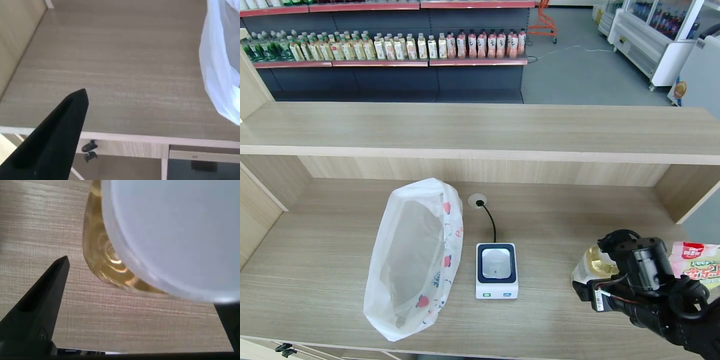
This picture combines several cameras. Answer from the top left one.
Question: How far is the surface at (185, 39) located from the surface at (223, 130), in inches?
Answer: 9.2 inches

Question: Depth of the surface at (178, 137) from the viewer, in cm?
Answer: 41.1 centimeters

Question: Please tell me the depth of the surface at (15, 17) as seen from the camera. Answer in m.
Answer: 0.550 meters

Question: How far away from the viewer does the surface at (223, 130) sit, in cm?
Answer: 40.8 centimeters

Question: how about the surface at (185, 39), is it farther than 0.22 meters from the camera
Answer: Yes

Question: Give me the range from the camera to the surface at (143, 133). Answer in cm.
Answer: 42.3 centimeters

